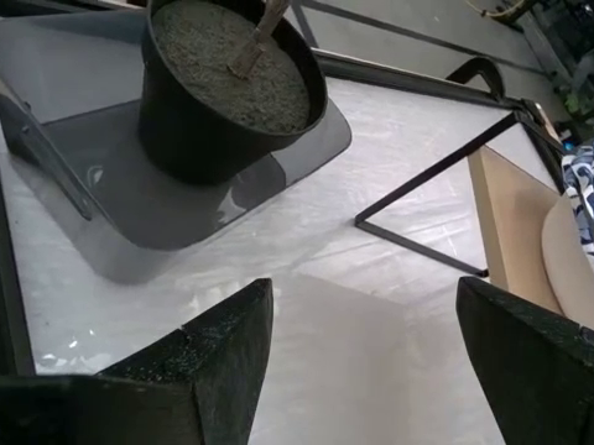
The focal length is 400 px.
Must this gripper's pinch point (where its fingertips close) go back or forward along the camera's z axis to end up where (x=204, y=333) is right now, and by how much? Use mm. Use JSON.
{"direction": "back", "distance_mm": 35}

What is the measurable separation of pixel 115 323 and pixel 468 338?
0.221 m

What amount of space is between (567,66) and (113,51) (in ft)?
12.778

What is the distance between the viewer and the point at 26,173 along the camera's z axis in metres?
0.257

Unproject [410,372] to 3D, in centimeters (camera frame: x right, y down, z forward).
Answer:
(10.1, 13.5, 34.9)

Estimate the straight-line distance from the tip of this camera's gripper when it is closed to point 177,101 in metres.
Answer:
0.172

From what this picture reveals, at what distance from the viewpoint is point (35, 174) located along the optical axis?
0.825ft

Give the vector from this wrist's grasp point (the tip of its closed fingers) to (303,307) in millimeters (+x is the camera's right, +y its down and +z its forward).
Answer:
(-13, 48, 215)

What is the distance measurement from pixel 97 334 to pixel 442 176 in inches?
16.93

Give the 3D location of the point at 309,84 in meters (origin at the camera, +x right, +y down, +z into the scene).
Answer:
(0.010, -0.100, 0.292)

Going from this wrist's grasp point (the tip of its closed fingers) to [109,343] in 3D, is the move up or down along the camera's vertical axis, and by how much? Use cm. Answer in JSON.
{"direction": "down", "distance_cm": 5.2}

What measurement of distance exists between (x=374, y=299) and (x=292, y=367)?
0.352 ft

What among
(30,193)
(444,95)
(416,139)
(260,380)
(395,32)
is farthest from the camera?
(395,32)

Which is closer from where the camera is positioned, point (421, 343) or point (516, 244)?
point (516, 244)

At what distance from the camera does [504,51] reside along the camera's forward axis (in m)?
3.273

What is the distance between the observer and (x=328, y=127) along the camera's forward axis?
319mm

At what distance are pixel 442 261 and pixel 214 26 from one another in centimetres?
32.5

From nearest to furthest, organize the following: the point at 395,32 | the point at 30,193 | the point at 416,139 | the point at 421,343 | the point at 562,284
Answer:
the point at 562,284 < the point at 30,193 < the point at 421,343 < the point at 416,139 < the point at 395,32

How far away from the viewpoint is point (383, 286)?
37.8 cm

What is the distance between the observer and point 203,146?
0.840 ft

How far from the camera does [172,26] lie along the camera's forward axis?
0.807ft

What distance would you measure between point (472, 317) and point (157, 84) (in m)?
0.210

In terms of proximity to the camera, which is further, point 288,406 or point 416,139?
point 416,139

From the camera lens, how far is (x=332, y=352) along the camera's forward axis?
319 mm

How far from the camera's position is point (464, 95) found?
64.3 centimetres

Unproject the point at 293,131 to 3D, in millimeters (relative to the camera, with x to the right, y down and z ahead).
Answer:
(-1, -56, 250)

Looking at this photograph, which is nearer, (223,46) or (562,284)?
(562,284)
